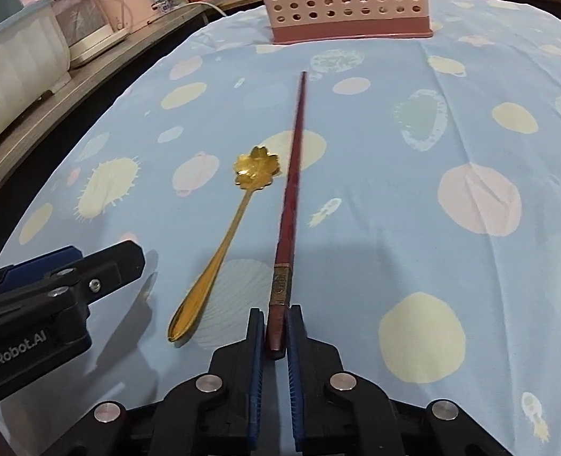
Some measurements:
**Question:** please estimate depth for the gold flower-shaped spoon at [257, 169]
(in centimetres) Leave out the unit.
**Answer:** 18.5

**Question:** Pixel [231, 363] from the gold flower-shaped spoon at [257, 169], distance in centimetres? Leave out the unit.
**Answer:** 12.0

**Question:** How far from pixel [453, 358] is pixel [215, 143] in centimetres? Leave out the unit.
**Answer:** 20.2

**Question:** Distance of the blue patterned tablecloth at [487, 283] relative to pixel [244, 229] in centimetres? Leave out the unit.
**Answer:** 11.8

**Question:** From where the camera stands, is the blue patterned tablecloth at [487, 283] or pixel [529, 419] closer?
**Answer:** pixel [529, 419]

